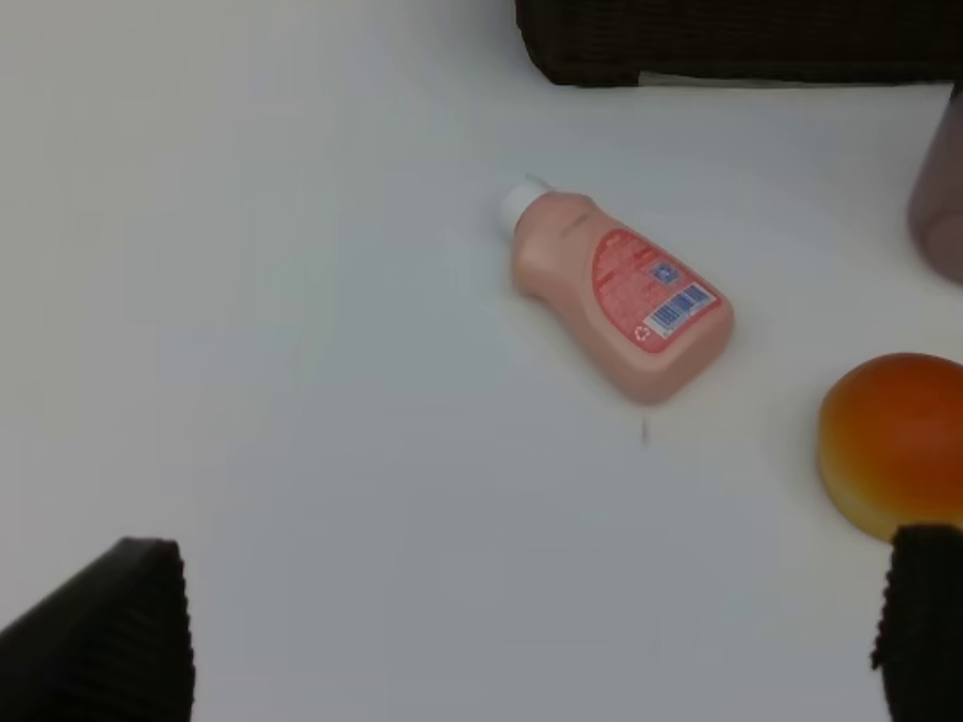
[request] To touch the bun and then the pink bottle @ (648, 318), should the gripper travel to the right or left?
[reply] left
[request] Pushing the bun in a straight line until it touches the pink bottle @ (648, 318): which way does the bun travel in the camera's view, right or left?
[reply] left
